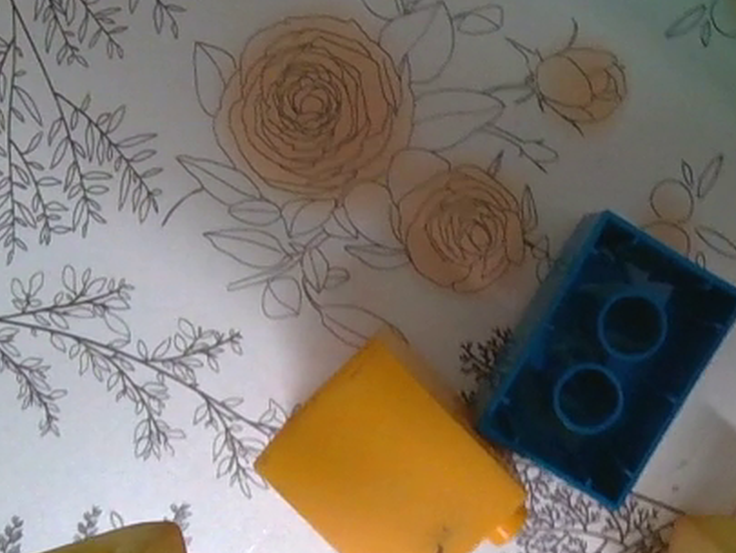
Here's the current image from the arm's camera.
If someone behind the camera can't find the blue brick near 615,357, should I say check to the left or right of the yellow brick near 387,473?

right

A horizontal scan of the image sees the yellow brick near 387,473 before the blue brick near 615,357. At which edge, right or left, does the scan finish?

right

Suppose the image is rotated 180 degrees. Which of the blue brick near 615,357 or the yellow brick near 387,473 would end up nearer the top edge?

the yellow brick

